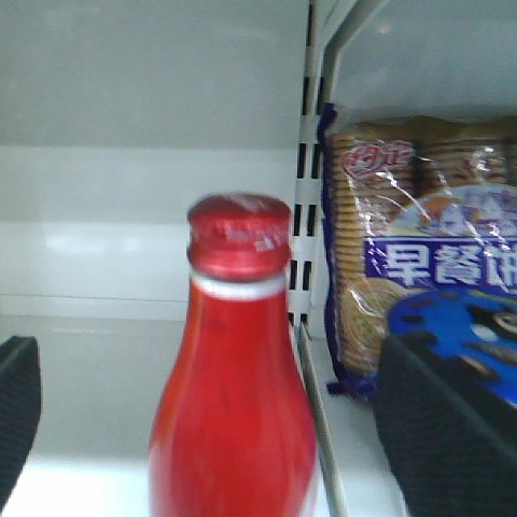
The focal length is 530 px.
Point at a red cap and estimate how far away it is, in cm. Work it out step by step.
Location: (239, 228)
Opposite edges: (191, 236), (288, 236)
Size in pixels = 288 - 191 = 97 px
Real size ≈ 2.6 cm
Distance = focal length * real size / size in pixels = 530 * 2.6 / 97 = 14.2 cm
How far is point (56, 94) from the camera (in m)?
0.42
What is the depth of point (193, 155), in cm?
43.1
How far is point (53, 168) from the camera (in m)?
0.44
